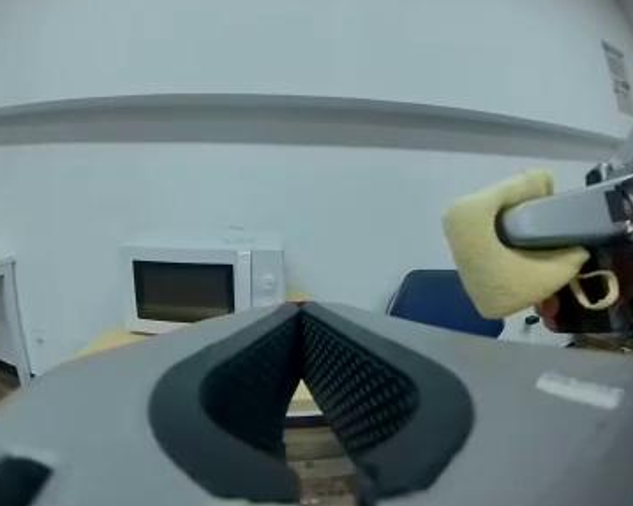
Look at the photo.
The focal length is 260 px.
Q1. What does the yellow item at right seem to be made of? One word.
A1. Fabric

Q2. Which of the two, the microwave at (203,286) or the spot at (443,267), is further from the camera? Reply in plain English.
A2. The spot at (443,267) is the farther one.

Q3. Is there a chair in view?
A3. Yes, a blue one.

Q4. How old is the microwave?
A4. Can't tell from the photo.

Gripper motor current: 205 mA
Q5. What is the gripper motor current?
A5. The gripper motor current is 205 mA.

